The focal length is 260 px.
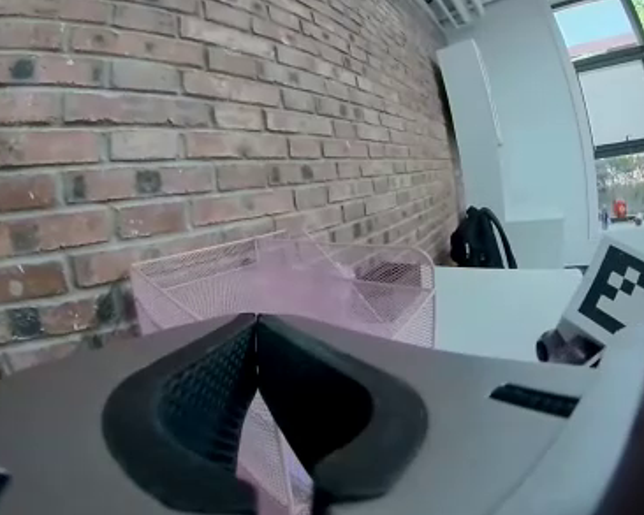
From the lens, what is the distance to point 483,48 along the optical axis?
1.93 metres

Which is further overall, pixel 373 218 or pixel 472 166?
pixel 472 166

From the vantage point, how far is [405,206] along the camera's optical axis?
1.05m

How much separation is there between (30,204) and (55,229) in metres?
0.05

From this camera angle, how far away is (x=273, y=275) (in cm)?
54.1

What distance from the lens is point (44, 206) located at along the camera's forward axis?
225 millimetres

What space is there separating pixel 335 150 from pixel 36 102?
0.66m

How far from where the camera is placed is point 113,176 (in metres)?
0.29

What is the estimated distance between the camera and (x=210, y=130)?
397 mm

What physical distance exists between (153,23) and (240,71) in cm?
19.4

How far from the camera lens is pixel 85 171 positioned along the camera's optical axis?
0.844ft

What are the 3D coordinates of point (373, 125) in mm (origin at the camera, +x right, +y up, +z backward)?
(193, 438, -842)

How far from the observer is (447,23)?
1.99 m

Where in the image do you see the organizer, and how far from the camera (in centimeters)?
(213, 278), 43.6 centimeters

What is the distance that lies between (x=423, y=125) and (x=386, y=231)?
2.389ft

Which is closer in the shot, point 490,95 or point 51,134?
point 51,134

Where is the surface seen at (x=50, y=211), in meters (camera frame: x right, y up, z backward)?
(-0.345, 0.036, -0.232)

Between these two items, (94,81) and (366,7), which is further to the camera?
(366,7)
